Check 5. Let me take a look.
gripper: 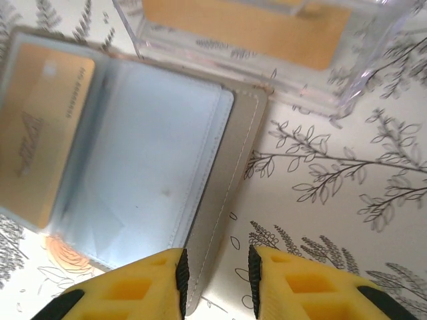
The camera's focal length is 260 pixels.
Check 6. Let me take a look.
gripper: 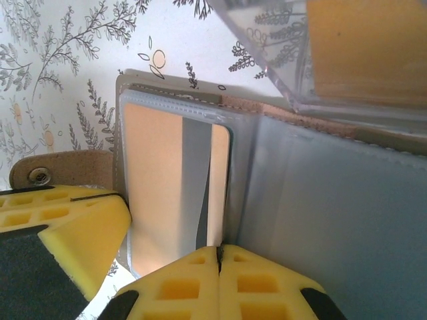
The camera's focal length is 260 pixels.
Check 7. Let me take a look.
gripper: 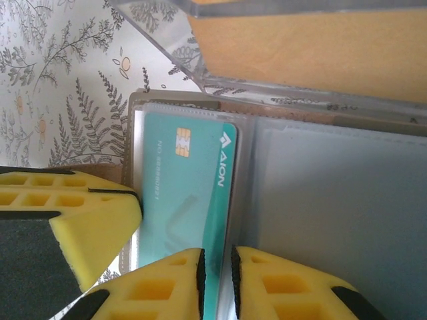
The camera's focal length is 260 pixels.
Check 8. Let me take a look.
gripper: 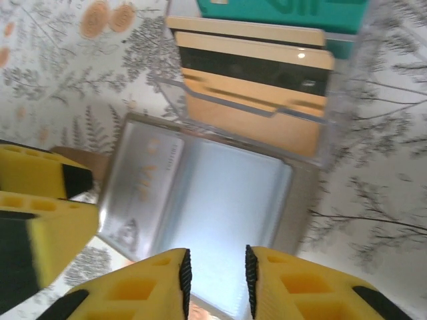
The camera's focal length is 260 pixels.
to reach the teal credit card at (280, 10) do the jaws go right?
yep
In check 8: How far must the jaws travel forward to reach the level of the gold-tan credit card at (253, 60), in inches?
approximately 2.5 inches
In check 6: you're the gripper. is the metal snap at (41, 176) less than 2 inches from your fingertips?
nope
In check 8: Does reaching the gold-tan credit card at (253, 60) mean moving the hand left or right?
right
